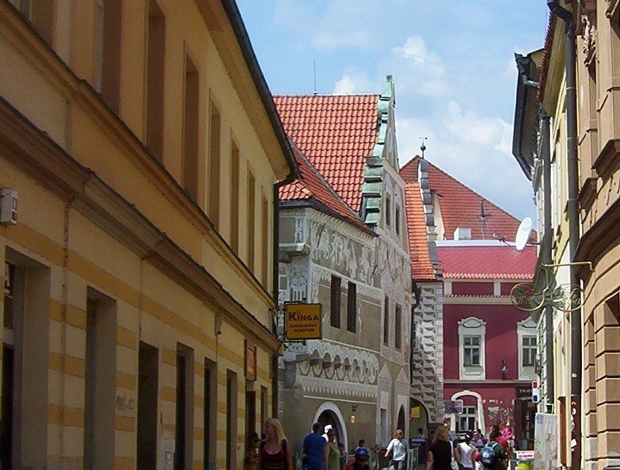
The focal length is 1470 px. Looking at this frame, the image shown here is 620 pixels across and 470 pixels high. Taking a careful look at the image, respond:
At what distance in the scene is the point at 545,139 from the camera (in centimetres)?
3350

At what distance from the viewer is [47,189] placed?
12.8 meters

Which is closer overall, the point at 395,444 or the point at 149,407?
the point at 149,407

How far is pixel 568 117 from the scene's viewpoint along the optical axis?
2326 cm

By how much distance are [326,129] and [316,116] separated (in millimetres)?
696

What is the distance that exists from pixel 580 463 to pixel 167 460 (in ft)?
22.6

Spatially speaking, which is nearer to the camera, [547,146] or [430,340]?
[547,146]

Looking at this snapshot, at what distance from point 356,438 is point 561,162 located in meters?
21.9

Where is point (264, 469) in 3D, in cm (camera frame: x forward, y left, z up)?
(1932, 59, -309)

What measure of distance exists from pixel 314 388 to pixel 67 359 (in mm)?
30753

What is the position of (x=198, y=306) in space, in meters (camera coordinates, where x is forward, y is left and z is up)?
(21.60, 1.64, -1.05)

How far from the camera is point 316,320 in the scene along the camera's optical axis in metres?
34.6

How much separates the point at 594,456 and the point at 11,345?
1106 centimetres

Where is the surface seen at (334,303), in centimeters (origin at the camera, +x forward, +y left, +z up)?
(4576, -77, -215)

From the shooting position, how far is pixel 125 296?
16261mm

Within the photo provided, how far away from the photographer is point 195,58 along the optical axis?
69.7 feet

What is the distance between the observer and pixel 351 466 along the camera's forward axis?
20.3m

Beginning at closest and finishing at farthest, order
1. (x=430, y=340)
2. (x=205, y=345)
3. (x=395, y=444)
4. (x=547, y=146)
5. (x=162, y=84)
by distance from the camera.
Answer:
(x=162, y=84) < (x=205, y=345) < (x=547, y=146) < (x=395, y=444) < (x=430, y=340)

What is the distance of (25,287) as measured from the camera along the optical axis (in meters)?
12.9

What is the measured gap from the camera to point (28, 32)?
1193cm

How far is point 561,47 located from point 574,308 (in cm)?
624

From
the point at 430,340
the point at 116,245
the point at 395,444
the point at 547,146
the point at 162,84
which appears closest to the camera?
the point at 116,245

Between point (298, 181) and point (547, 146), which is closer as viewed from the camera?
point (547, 146)
